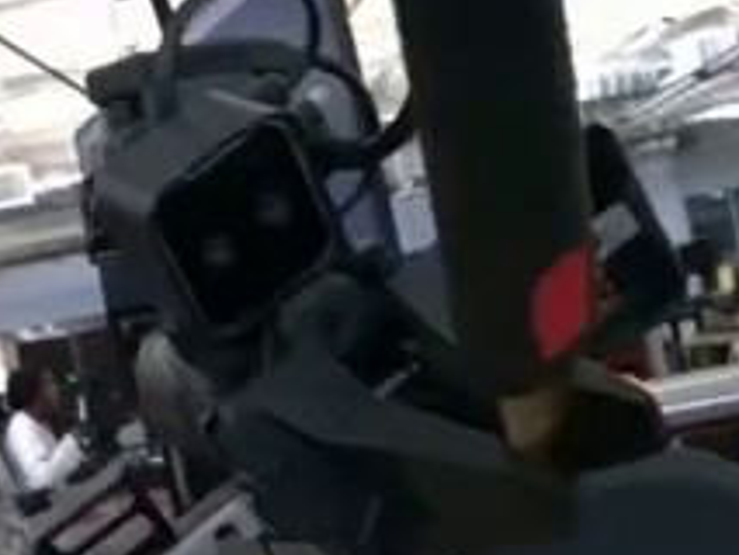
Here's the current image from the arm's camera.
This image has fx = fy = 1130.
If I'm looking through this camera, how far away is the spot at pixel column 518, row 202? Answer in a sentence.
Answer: The z-distance from the camera to the spot at pixel column 518, row 202 is 0.176 m.
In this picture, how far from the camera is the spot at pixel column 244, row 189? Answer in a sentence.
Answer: The z-distance from the camera to the spot at pixel column 244, row 189 is 0.282 m.
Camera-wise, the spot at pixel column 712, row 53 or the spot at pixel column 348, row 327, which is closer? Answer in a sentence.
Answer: Looking at the spot at pixel column 712, row 53 and the spot at pixel column 348, row 327, what sits nearer the lens is the spot at pixel column 348, row 327.
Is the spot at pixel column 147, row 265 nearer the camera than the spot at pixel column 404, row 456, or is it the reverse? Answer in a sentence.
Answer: Depth-wise, of the spot at pixel column 147, row 265 and the spot at pixel column 404, row 456, the nearer is the spot at pixel column 404, row 456.
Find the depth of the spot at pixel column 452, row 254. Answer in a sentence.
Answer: The spot at pixel column 452, row 254 appears at a camera distance of 0.180 m.
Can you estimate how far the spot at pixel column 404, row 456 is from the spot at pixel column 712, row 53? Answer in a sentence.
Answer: The segment joining the spot at pixel column 712, row 53 and the spot at pixel column 404, row 456 has a length of 5.509 m.
